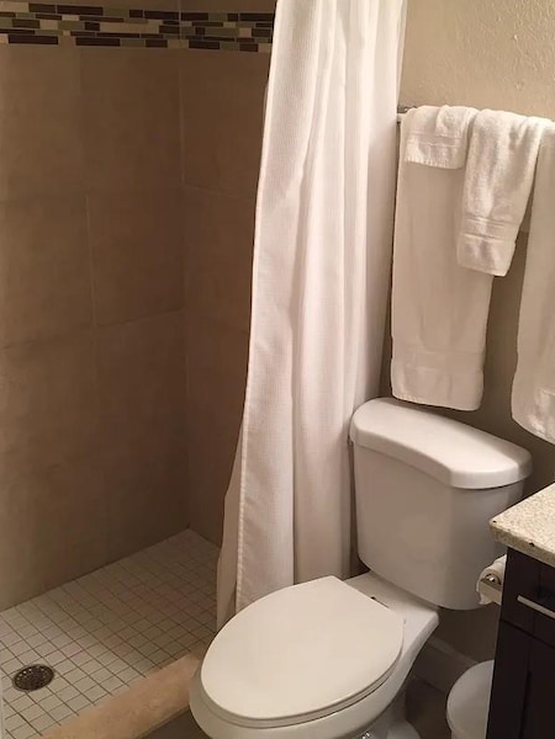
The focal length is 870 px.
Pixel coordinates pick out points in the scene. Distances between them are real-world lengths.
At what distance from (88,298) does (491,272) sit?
122cm

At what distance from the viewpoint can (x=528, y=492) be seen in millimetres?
1950

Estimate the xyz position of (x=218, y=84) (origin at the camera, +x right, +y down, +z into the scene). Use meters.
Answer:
(-0.16, -0.79, 2.39)

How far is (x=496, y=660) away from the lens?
1.52m

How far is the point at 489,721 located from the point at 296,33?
54.0 inches

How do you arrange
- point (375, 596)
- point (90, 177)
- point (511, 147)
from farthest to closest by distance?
point (90, 177)
point (375, 596)
point (511, 147)

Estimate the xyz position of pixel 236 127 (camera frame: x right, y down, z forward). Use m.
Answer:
(-0.11, -0.67, 2.37)

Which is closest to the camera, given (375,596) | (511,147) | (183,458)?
(511,147)

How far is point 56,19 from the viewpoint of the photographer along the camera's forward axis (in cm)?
220

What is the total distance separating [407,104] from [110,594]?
5.46 ft

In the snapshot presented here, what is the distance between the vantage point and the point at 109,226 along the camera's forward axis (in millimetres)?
2478

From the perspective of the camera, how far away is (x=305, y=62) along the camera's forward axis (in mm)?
1757

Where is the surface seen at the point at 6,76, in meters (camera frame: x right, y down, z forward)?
(-0.67, -0.73, 2.16)

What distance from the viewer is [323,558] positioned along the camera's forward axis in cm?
216

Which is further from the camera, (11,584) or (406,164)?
(11,584)

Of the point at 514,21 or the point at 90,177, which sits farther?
the point at 90,177

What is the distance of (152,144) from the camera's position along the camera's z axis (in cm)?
249

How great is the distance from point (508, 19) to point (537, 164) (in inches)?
13.0

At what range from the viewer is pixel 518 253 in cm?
186

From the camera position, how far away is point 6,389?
241cm

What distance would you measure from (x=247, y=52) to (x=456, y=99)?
659 millimetres

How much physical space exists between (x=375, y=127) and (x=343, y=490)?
867 millimetres

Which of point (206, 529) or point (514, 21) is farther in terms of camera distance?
point (206, 529)
